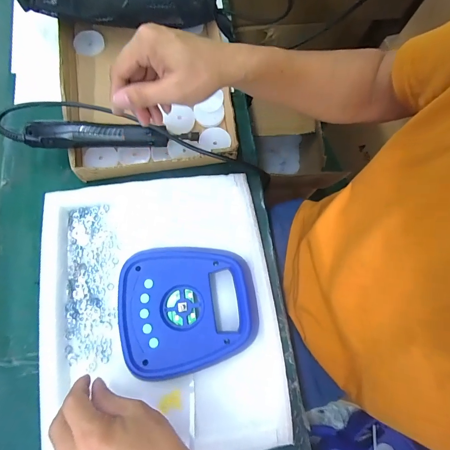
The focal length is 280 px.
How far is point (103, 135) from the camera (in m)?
0.42
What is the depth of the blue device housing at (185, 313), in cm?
36.5
